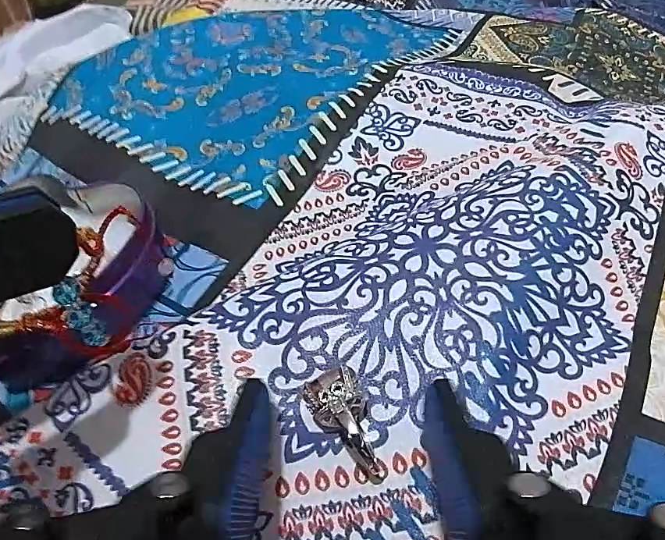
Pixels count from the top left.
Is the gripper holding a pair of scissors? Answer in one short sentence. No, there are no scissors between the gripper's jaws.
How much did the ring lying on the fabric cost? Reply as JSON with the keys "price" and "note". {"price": null, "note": "The photo doesn't show what the ring cost, so I can't tell."}
Which object has the greater depth, pixel (x=13, y=467) or pixel (x=51, y=317)? Use a full sentence. Of pixel (x=13, y=467) and pixel (x=51, y=317), the more distant from the viewpoint is pixel (x=51, y=317).
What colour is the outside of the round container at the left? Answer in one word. Purple
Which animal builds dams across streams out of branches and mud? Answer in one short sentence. Beavers build dams out of branches and mud.
please estimate depth for the patterned bedspread @ (x=512, y=244)
Use a full sentence. The depth of the patterned bedspread @ (x=512, y=244) is 14.4 centimeters.
